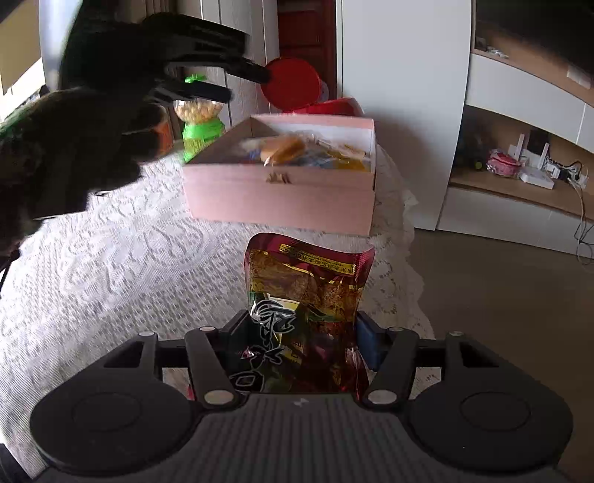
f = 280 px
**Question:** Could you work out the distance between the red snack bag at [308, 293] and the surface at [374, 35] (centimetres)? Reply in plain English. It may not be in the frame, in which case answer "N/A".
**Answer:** 90.8 centimetres or so.

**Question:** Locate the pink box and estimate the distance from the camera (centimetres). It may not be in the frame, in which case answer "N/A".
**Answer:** [278, 193], 25.3 centimetres

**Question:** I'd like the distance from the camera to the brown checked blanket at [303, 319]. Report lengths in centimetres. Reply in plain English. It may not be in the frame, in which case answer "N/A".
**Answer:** N/A

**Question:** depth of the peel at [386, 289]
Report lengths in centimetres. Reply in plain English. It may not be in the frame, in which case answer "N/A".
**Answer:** N/A

